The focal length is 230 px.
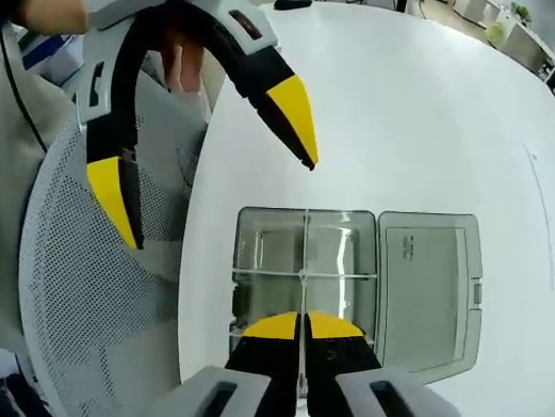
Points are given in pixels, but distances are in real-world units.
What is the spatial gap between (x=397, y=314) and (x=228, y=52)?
244mm

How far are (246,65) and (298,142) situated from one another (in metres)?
0.049

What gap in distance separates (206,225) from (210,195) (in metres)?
0.036

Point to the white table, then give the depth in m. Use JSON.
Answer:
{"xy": [426, 113], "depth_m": 0.259}

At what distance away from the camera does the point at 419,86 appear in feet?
0.913

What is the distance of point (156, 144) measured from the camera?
0.244m

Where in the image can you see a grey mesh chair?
(96, 306)

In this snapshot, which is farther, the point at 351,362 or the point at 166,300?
the point at 166,300

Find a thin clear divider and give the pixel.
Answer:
[303,291]

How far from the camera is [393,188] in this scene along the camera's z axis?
0.230 metres

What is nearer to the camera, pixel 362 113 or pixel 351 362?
pixel 351 362

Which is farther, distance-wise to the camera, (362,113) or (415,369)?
(362,113)

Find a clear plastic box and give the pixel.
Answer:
(266, 261)

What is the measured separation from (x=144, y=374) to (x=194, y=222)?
0.666ft

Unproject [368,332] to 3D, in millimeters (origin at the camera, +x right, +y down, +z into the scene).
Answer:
(77, 108, 162)

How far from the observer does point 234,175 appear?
260 mm

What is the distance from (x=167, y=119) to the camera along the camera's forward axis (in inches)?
9.77

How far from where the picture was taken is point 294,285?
211 mm

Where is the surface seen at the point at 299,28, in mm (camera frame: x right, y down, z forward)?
(40, -390, 368)

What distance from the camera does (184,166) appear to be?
28.1cm

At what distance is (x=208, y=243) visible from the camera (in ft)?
0.779
